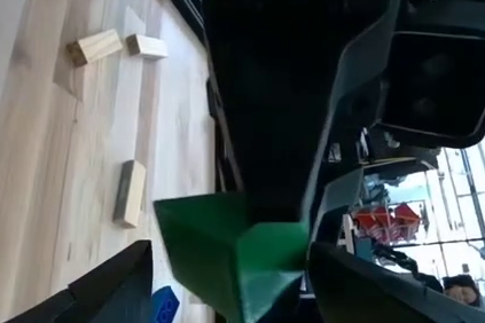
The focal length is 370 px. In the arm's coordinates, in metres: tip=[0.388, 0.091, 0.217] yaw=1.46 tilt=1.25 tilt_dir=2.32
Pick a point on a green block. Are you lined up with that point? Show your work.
Green block: at (232, 251)
Going straight down, the gripper lands at: (241, 256)
Gap right in the image ≈ -0.023 m
Gap up in the image ≈ -0.006 m
Image right, in the arm's axes = (cos(yaw), sin(yaw)) = (cos(1.46), sin(1.46)) = (0.111, 0.994)
Image up, in the arm's axes = (-sin(yaw), cos(yaw)) = (-0.994, 0.111)
Move = gap right × image right + gap up × image up = -0.023 × (0.111, 0.994) + (-0.006) × (-0.994, 0.111) = (0.003, -0.024) m
New position = tip + move = (0.388, 0.091) + (0.003, -0.024) = (0.391, 0.067) m
Length of the move = √(0.003² + (-0.024)²) = 0.024 m
Lined up (within 0.02 m)? 0.024 ≥ 0.02, so no
